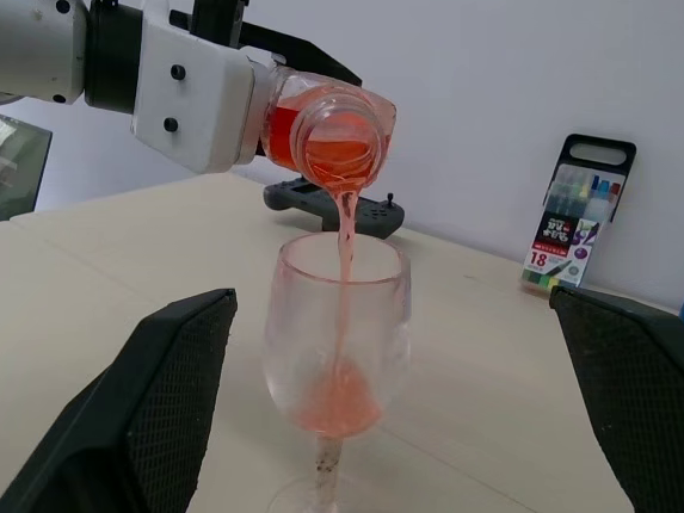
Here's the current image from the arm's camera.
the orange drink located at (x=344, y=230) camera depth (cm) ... 22.3
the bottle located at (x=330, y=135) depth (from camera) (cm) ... 20.1
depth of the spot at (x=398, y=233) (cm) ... 70.5
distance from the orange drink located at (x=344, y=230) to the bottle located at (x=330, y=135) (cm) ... 4.6
